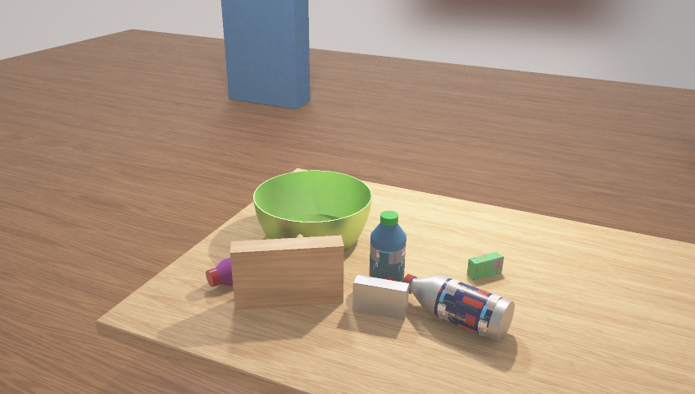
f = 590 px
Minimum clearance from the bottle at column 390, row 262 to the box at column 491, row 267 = 4.6 inches
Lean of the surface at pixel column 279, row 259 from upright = 0°
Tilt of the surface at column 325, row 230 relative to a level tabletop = 83°
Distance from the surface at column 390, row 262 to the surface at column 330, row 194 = 12.0 inches
